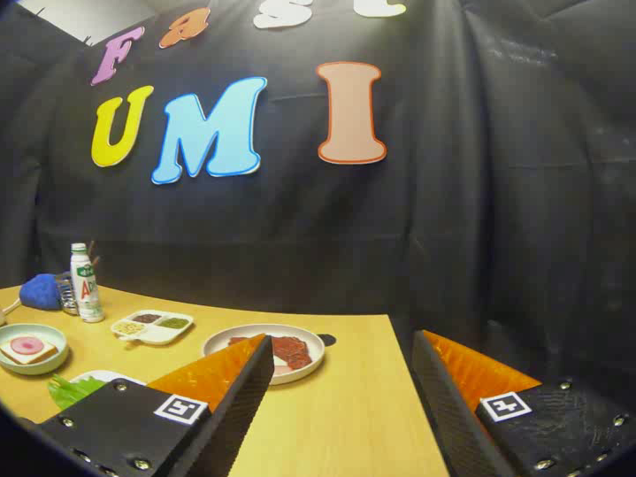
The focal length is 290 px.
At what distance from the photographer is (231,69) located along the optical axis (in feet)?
2.182

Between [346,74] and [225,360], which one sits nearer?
[225,360]

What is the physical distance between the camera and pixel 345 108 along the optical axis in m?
0.618

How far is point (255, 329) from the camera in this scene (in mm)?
533

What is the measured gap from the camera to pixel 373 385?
1.185 ft

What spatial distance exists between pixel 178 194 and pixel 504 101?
0.837 meters

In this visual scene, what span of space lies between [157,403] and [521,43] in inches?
36.65

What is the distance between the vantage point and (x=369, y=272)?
64.9 cm

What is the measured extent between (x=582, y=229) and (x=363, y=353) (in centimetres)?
52.5

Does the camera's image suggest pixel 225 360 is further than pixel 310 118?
No

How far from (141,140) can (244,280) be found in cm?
57.8

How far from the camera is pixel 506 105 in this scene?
46.9cm

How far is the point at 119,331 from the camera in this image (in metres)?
0.465

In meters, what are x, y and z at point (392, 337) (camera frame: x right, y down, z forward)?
(0.138, 0.221, 0.516)

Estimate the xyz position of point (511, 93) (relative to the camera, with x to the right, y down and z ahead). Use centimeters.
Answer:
(42.4, -36.9, 45.8)

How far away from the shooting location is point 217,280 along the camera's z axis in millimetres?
702

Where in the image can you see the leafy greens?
[69, 391]

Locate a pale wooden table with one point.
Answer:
[339,425]

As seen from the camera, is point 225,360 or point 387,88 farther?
point 387,88
